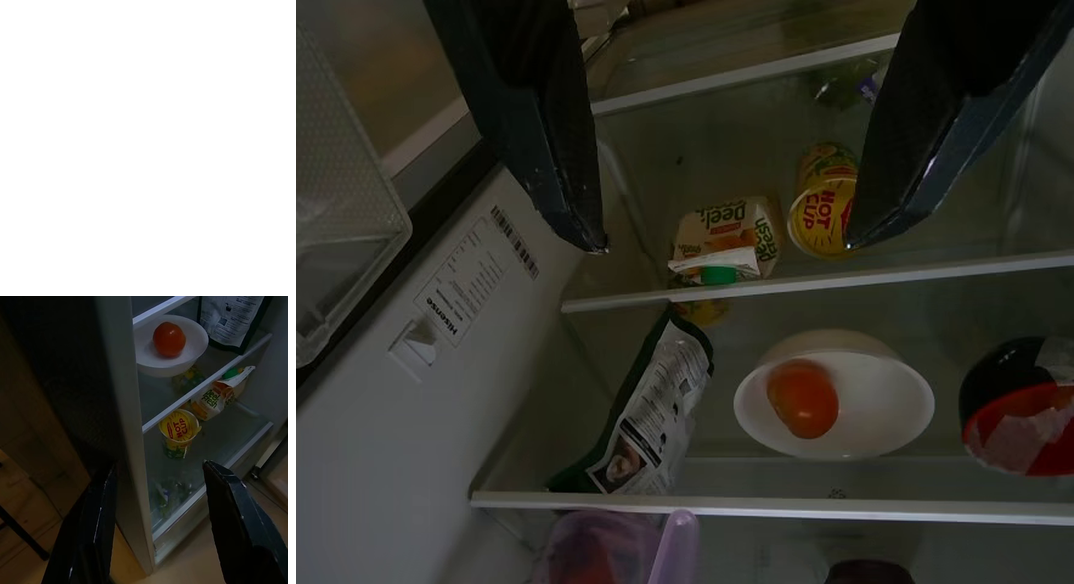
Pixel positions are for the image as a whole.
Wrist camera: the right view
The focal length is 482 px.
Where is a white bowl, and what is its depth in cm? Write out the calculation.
Position in the image: (867, 408)
Edge pixels: (735, 395), (933, 395)
Size in the image = 933 - 735 = 198 px
Physical size ≈ 16.3 cm
Depth = focal length · physical size / size in the image = 482 · 16.3 / 198 = 39.7 cm
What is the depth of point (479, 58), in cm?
6.3
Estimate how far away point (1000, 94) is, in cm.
6.5
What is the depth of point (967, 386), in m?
0.386
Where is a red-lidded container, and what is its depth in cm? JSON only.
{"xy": [1020, 419], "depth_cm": 41.2}
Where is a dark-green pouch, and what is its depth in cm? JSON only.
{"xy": [647, 419], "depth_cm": 36.9}
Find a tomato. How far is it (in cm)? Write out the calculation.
Position in the image: (802, 401)
Edge pixels: (776, 411), (832, 383)
Size in the image = √((832 - 776)² + (411 - 383)²) = 63 px
Physical size ≈ 5.5 cm
Depth = focal length · physical size / size in the image = 482 · 5.5 / 63 = 42.1 cm
